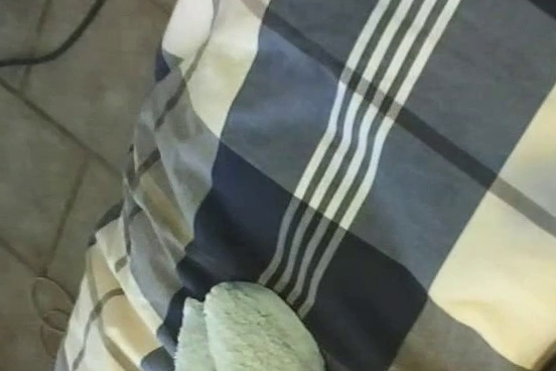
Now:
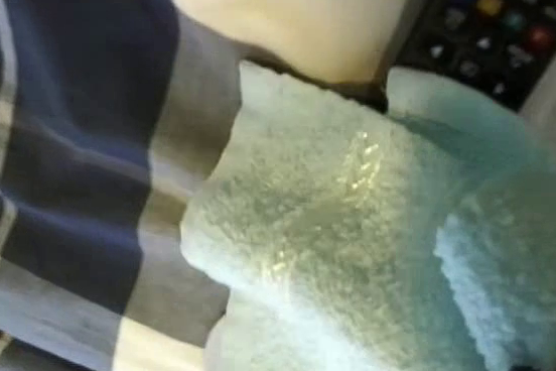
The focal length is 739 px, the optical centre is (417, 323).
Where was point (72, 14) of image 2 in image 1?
[364, 288]
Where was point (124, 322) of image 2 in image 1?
out of view
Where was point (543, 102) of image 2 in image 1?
out of view
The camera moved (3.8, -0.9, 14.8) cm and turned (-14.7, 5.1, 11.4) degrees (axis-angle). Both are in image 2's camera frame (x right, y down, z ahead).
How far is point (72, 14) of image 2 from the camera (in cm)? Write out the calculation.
In image 1: (364, 288)
Lens distortion: small
Without the rotation = (364, 288) rotated by (14.7, -5.1, -11.4) degrees = (268, 110)
Parallax in x = 268 - 72 = 196 px
Pixels from centre = 268 - 417 = -149 px
Depth = (focal length * move right - pixels from centre * move ahead) / parallax = (739 * 3.8 - (-149) * 14.8) / 196 = (2808.2 - (-2205.2)) / 196 = 5013.4 / 196 = 25.6 cm
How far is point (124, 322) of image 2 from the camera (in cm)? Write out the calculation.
In image 1: out of view, so can't triangulate
Depth ~ 34.9 cm
